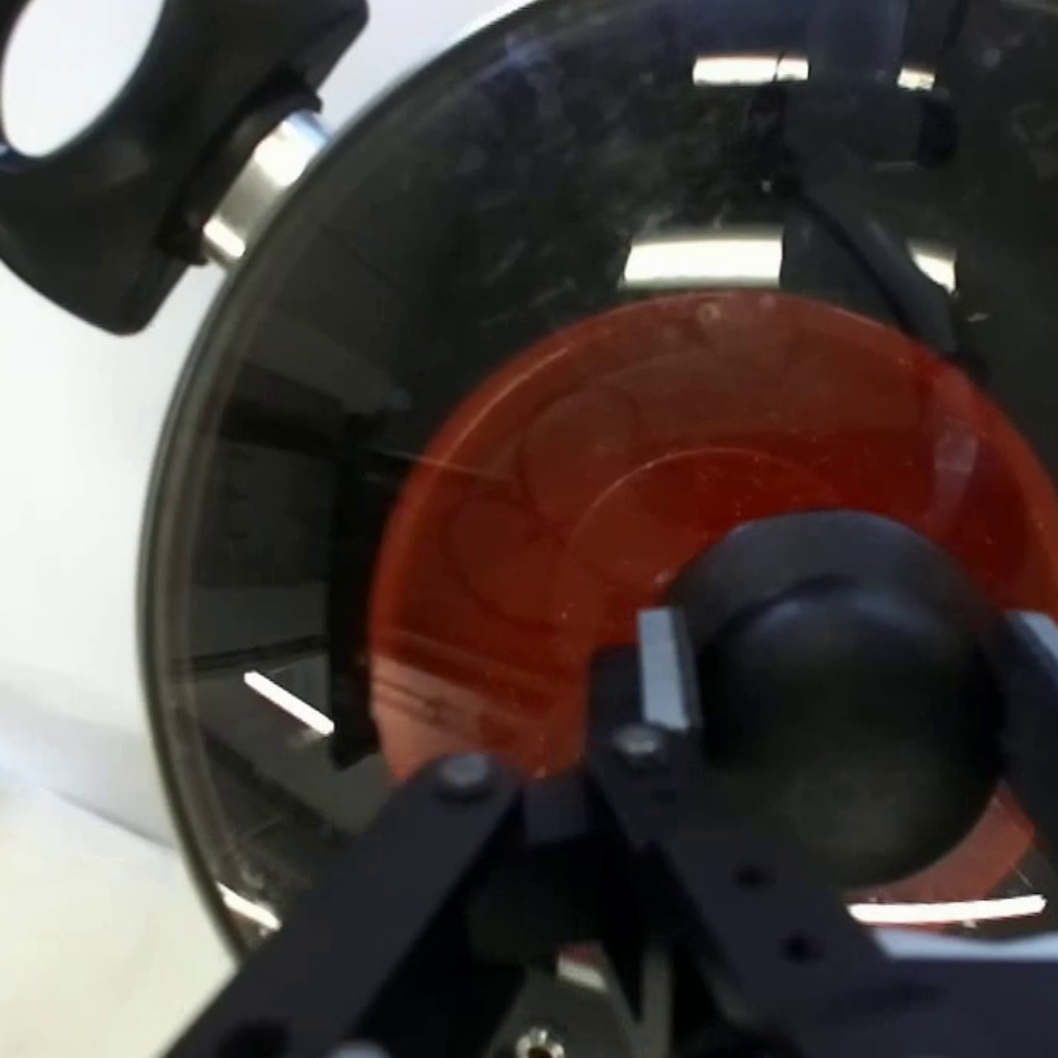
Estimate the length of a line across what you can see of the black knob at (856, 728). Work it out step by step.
Physical size ≈ 5.4 cm
Opposite edges: (810, 512), (890, 882)
Apparent size = √((890 − 810)² + (882 − 512)²) = 379 px
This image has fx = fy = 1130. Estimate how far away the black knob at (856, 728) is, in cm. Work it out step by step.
Depth = focal length × physical size / apparent size = 1130 × 5.4 / 379 = 16.1 cm
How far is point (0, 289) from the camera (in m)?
0.312
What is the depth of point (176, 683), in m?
0.213
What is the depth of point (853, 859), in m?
0.159
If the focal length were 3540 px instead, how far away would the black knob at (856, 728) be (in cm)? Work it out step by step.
Depth = focal length × physical size / apparent size = 3540 × 5.4 / 379 = 50.4 cm
